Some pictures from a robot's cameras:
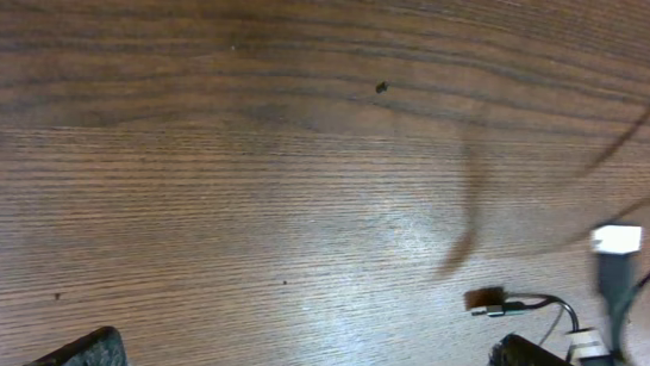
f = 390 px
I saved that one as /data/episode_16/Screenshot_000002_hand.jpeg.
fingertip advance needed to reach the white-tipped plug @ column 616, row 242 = 14.8 centimetres
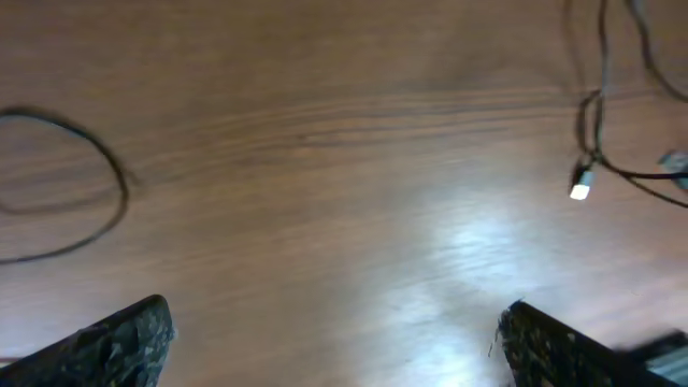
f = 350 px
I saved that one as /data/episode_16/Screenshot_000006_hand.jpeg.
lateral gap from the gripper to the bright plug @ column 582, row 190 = Right: 25.4 centimetres
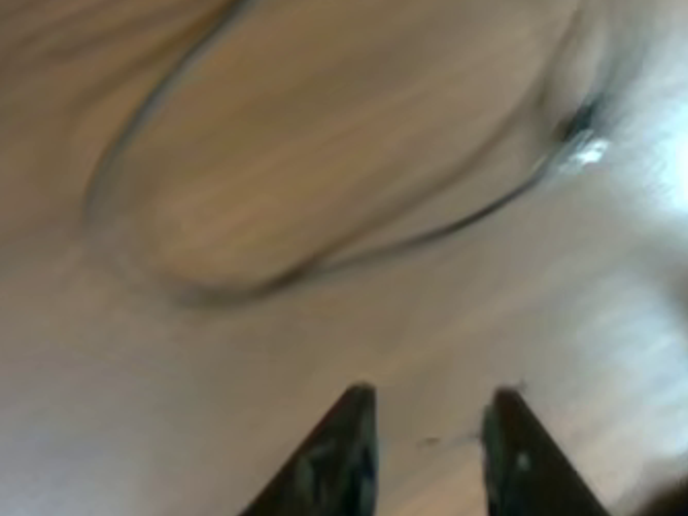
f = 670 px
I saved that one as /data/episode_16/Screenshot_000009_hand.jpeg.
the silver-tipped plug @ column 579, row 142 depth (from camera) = 30.0 centimetres
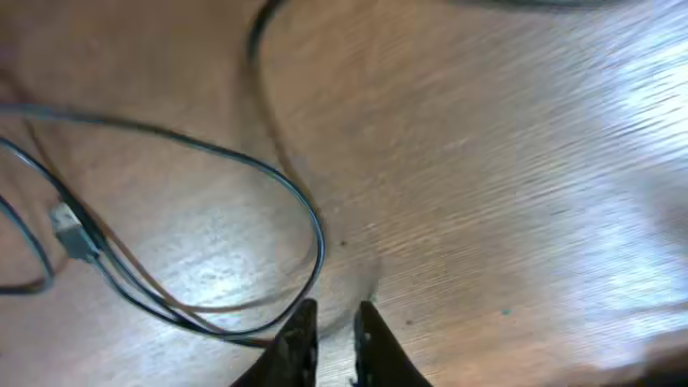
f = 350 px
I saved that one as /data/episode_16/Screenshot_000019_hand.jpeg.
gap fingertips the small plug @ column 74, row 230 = 16.9 centimetres
